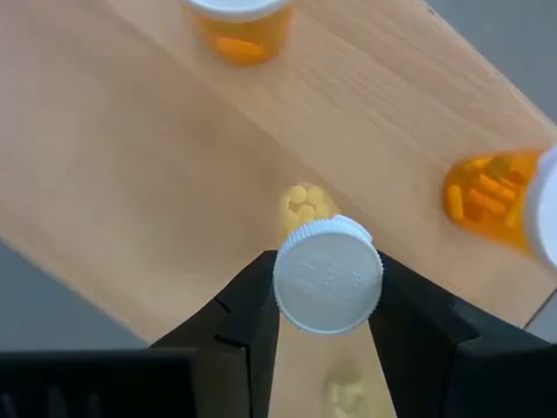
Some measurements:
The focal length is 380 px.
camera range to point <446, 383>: 6.2 centimeters.
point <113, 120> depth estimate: 16.4 centimeters.
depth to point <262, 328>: 7.0 centimeters.
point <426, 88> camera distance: 16.7 centimeters.
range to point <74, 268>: 17.0 centimeters.
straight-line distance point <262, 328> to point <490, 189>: 13.2 centimeters.
